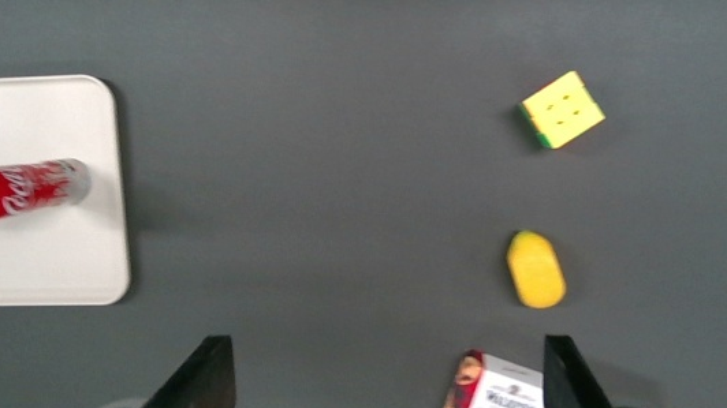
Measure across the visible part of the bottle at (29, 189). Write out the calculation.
Physical size ≈ 4.2 cm
Edge pixels: (27, 165), (32, 207)
Apparent size = √((32 - 27)² + (207 - 165)²) = 42 px
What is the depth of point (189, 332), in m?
0.597
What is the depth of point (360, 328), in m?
0.586
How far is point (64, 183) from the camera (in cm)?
54.5
